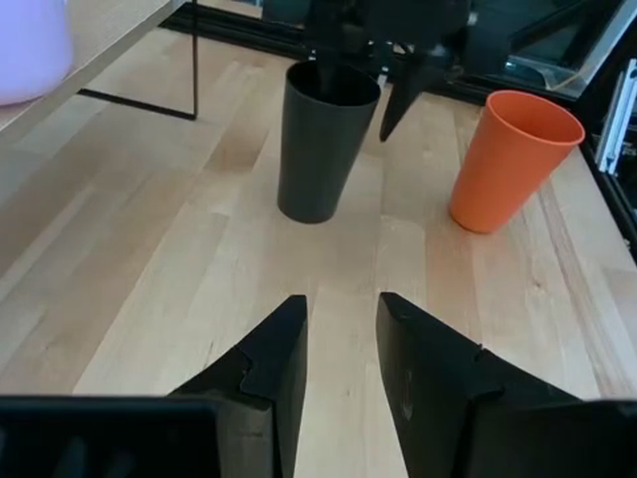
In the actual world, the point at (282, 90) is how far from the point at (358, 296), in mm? 345 millimeters
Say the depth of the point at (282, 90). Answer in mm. 589 millimeters
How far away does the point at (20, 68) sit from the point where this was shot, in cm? 20.4 centimeters
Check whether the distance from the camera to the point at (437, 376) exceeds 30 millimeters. Yes
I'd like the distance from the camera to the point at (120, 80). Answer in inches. 20.8 inches
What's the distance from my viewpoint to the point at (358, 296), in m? 0.368 meters
